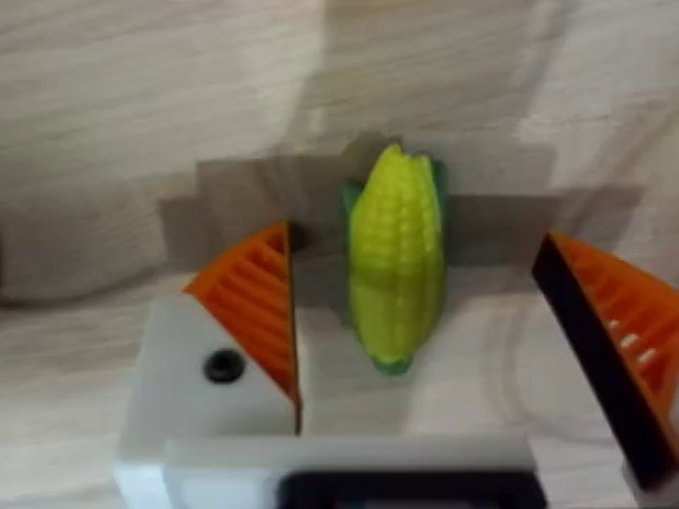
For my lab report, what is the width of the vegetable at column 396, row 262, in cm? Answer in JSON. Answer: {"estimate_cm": 3.4}
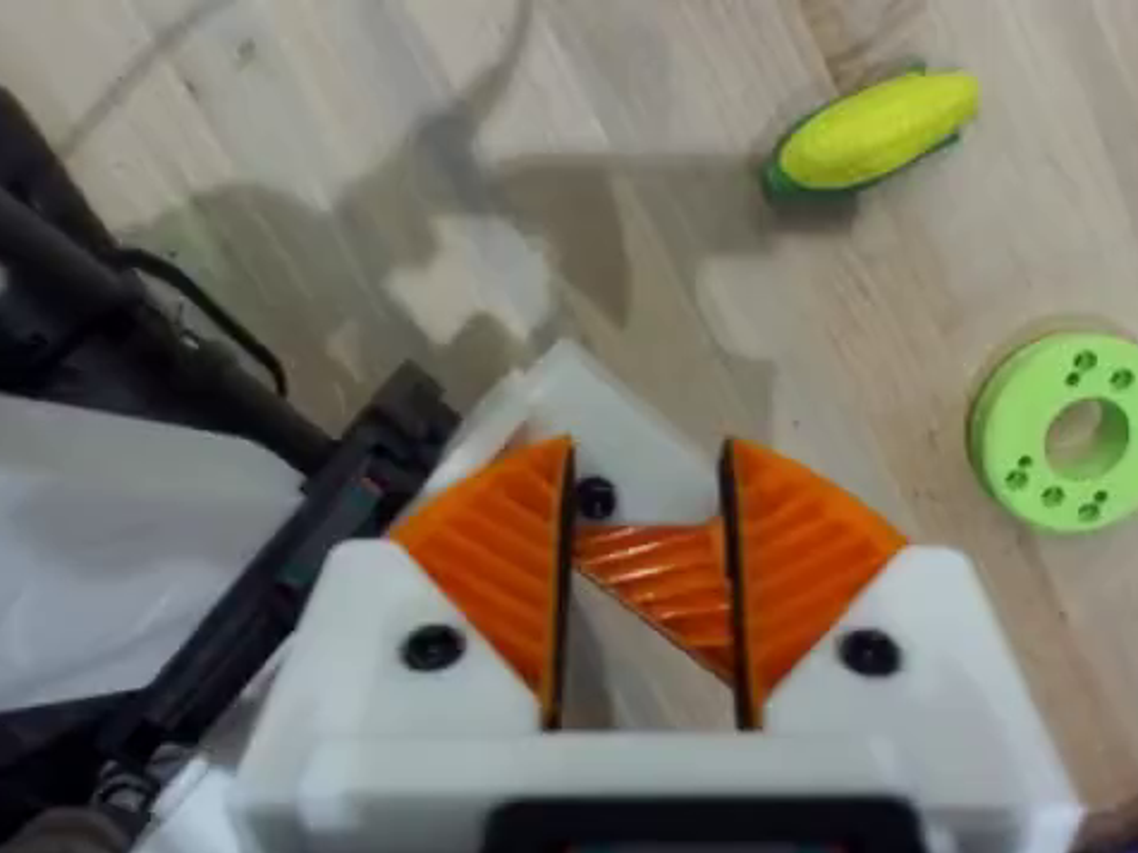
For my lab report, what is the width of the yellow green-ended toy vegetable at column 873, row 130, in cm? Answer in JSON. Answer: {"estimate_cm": 3.6}
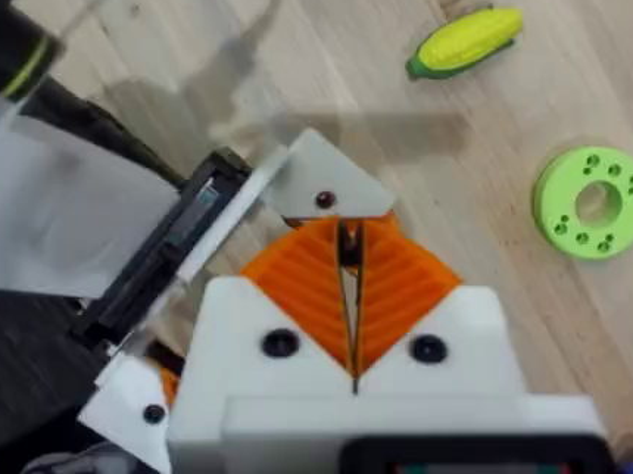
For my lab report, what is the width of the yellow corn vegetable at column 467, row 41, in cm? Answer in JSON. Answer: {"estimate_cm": 3.5}
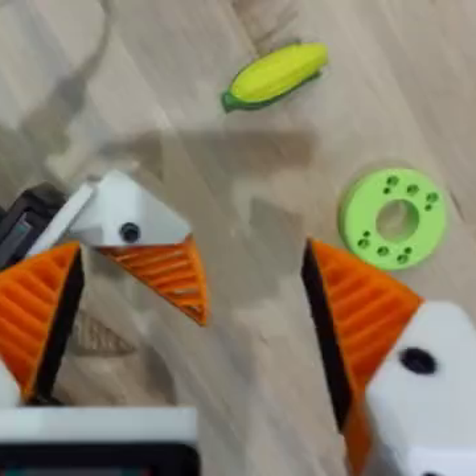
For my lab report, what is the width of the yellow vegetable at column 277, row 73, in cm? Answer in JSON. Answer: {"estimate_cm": 3.4}
